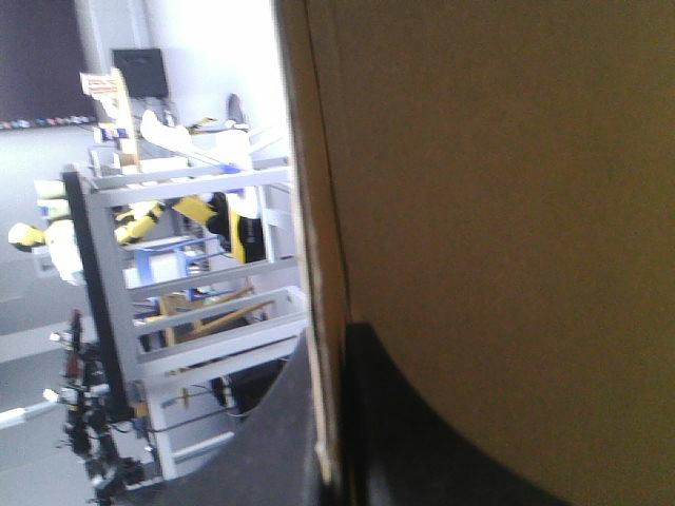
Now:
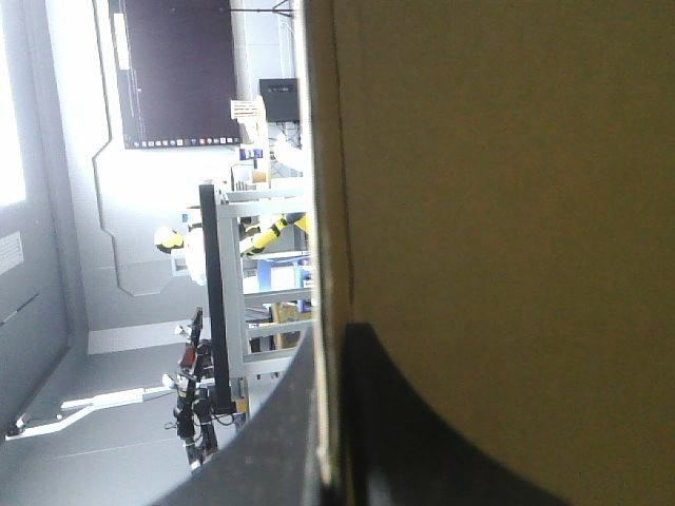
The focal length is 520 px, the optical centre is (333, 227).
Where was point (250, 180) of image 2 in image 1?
[116, 164]
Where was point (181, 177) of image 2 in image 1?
[31, 164]
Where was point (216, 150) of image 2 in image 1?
[69, 131]
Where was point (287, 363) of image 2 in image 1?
[186, 359]
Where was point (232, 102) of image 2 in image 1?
[83, 76]
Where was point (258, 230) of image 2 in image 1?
[132, 218]
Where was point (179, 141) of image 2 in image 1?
[23, 122]
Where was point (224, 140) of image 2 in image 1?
[77, 120]
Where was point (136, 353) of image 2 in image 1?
[3, 367]
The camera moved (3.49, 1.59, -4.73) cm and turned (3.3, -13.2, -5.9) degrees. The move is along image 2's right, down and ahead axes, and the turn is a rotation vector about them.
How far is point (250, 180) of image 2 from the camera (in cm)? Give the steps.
Match in image 1: (116, 164)
Lens distortion: small
Without the rotation = (116, 164) rotated by (-3.3, 13.2, 5.9) degrees = (253, 183)
Disparity in x = 253 - 250 = 3 px, too small to triangulate
Depth by eye ≈ 425.1 cm
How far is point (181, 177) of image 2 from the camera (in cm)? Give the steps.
Match in image 1: (31, 164)
Lens distortion: small
Without the rotation = (31, 164) rotated by (-3.3, 13.2, 5.9) degrees = (181, 177)
Disparity in x = 181 - 181 = 0 px, too small to triangulate
Depth by eye ≈ 446.6 cm
